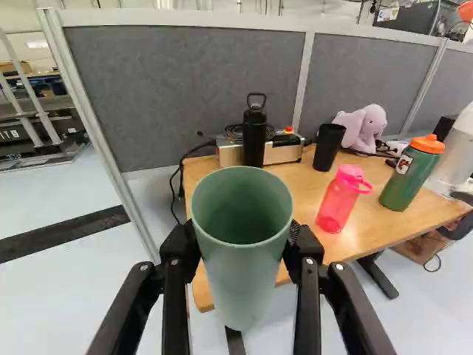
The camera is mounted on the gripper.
The Euclidean distance from the metal box to the black bottle at 255,137 measures 20.6 centimeters.
The estimated length of the black cup is 18.2 centimeters.
Width-wise, the black cup comes in at 8.0 centimeters.
For the plush toy versus the pink bottle at 341,202, the deeper object is the plush toy.
Comparing the metal box and the black bottle at 255,137, the smaller distance from the camera belongs to the black bottle.
